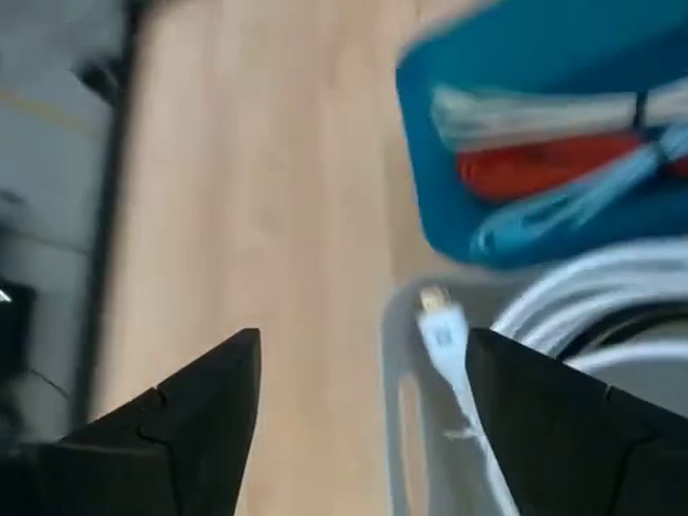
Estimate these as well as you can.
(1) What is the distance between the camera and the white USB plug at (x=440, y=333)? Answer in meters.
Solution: The camera is 0.193 m from the white USB plug at (x=440, y=333).
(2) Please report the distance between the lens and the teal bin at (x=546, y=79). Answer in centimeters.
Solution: Depth: 25.3 cm.
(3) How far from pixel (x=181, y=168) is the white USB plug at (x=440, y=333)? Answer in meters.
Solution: Straight line: 0.333 m.
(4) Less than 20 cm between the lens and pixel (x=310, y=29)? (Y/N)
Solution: N
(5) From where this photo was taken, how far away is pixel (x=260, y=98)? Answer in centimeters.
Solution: It's roughly 40.5 cm from the lens.
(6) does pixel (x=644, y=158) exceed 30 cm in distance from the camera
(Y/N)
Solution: N
